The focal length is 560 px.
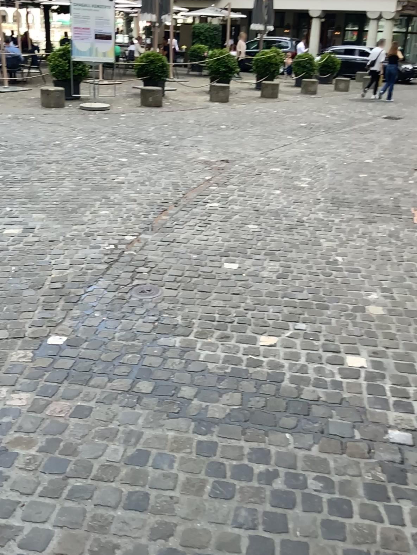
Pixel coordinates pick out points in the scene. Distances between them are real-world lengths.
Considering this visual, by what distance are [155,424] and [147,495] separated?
417mm

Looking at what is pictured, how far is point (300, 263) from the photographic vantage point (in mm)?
4163

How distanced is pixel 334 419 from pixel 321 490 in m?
0.45

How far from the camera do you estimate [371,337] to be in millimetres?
3137

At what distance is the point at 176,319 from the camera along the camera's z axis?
3276mm

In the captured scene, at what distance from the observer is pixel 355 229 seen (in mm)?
4914

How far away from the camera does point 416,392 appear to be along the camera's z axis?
103 inches

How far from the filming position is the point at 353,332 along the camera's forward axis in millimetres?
3192

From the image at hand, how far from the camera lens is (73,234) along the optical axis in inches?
180

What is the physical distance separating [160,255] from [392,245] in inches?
75.6

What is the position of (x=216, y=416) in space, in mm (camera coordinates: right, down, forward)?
(32, 597, 2426)

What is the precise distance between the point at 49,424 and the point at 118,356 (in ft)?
2.02

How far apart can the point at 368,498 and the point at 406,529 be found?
16cm

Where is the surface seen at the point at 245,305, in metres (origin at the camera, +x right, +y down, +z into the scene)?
(0.23, 0.17, 3.47)

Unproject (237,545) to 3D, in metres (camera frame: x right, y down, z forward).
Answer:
(0.09, 0.84, 1.78)

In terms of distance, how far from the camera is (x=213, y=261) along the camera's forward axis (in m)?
4.15

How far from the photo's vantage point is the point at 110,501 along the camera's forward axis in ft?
6.35

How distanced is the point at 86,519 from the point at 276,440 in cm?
81
